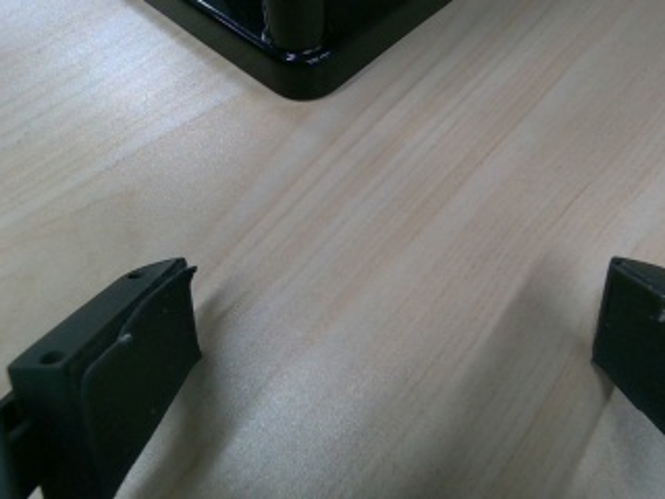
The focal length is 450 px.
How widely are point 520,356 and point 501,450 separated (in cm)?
2.1

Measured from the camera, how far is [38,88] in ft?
0.456

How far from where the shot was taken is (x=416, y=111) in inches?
5.19

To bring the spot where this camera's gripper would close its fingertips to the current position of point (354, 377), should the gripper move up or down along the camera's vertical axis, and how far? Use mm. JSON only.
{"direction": "down", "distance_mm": 20}

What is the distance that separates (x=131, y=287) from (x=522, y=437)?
81 millimetres

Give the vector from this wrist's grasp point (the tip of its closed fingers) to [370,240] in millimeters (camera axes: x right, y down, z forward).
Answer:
(-5, -10, 0)

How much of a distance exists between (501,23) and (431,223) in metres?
0.083

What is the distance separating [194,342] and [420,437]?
0.052 metres

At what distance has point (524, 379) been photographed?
0.097 meters

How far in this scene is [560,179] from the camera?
4.73 inches

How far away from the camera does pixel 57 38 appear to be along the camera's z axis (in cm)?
14.9

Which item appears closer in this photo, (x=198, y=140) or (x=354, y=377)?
(x=354, y=377)

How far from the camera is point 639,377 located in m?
0.076

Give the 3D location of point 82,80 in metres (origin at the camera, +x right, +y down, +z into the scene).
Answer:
(-0.076, -0.052, 0.140)

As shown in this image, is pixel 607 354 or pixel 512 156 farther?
pixel 512 156

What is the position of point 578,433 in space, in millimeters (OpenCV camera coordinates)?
(52, 39, 92)

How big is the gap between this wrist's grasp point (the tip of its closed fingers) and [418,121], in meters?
0.049

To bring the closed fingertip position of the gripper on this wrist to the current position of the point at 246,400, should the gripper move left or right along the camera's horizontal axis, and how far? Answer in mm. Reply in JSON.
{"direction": "left", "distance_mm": 33}

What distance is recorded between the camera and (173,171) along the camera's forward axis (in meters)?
0.124

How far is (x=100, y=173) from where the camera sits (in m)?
0.124

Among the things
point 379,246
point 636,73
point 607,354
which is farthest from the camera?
point 636,73

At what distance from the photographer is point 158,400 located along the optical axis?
75mm

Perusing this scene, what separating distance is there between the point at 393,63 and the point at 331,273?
0.074 m

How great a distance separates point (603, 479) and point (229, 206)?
0.341 feet

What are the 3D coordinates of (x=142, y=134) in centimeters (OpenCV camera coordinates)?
(-5.4, -3.3, 13.0)

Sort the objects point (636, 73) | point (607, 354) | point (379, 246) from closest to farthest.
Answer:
1. point (607, 354)
2. point (379, 246)
3. point (636, 73)
